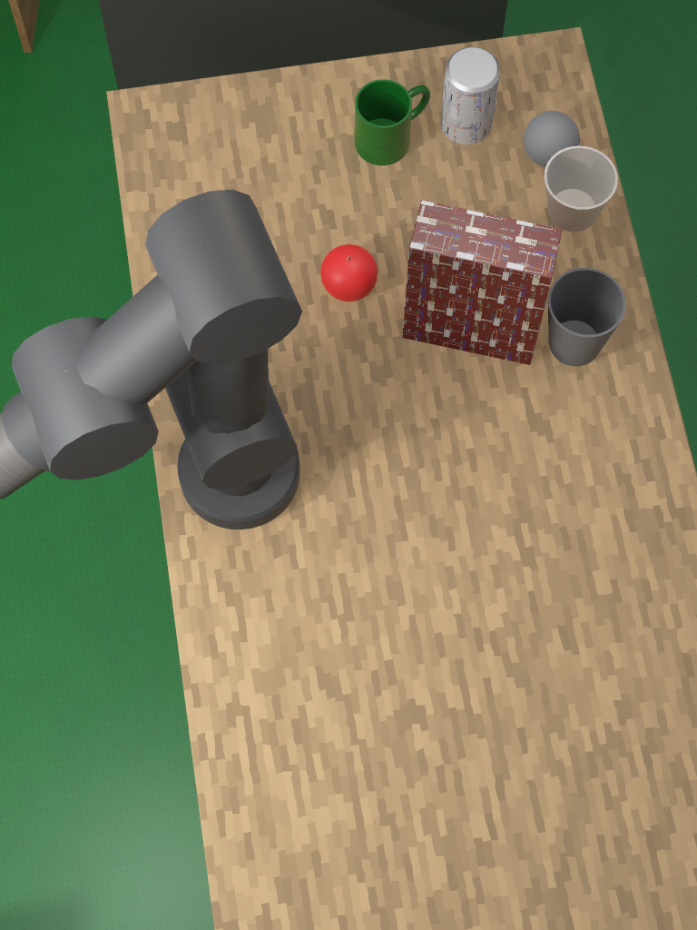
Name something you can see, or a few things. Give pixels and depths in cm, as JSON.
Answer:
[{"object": "mug", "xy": [386, 120], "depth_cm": 207.7}, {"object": "ball", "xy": [549, 135], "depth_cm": 199.7}]

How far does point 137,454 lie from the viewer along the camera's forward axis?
5.126 ft

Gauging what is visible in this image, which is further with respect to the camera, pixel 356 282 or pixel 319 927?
pixel 356 282

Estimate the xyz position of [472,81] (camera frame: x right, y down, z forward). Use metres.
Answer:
(0.149, -0.461, 1.959)

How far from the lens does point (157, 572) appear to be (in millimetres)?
2575

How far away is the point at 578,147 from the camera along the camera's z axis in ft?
6.492

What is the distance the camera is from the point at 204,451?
1.699m

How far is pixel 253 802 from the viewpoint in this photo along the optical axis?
176.1 cm

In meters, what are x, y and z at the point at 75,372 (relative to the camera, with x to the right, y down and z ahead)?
(-0.251, -0.085, 1.499)

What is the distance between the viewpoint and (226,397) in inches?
63.11

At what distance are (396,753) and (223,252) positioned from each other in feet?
2.098

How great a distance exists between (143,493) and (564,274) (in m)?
0.979

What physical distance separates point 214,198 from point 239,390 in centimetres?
22.6

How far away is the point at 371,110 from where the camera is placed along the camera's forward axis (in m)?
2.056

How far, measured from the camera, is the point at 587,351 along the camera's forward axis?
189.9cm

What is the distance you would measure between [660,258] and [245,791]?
1.398 metres

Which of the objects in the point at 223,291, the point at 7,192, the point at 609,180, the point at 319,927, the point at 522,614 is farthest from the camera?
the point at 7,192

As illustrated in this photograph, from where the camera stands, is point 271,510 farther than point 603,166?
No
